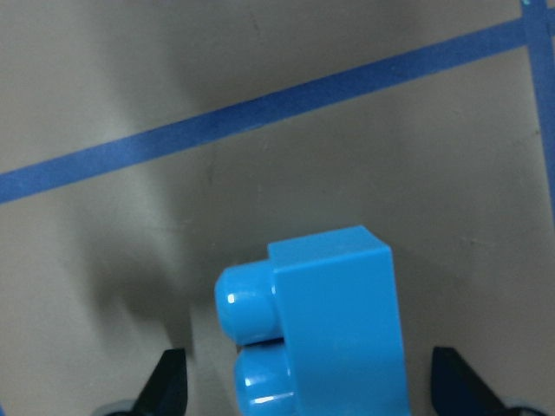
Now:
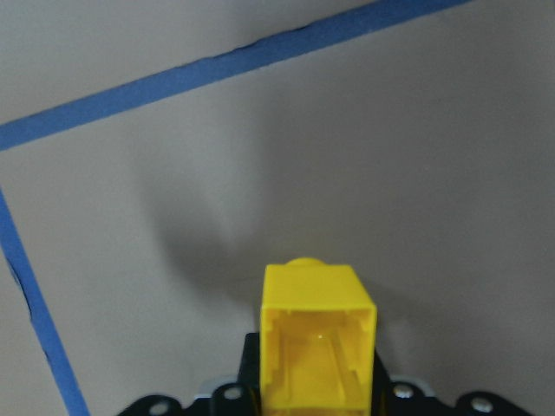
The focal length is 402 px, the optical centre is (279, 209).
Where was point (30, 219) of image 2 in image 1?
out of view
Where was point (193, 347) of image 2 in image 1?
out of view
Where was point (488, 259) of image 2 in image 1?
out of view
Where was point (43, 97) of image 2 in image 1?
out of view
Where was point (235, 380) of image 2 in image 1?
on the gripper
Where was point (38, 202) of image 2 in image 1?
out of view
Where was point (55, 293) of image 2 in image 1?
out of view
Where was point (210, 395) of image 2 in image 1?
on the gripper
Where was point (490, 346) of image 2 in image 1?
out of view
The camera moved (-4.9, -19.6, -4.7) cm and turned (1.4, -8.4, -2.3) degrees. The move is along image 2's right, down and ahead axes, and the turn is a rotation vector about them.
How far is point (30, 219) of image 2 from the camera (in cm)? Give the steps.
Match in image 1: out of view, so can't triangulate
Depth by eye ≈ 17.2 cm
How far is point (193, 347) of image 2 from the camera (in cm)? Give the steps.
Match in image 1: out of view, so can't triangulate
Depth by eye ≈ 17.9 cm
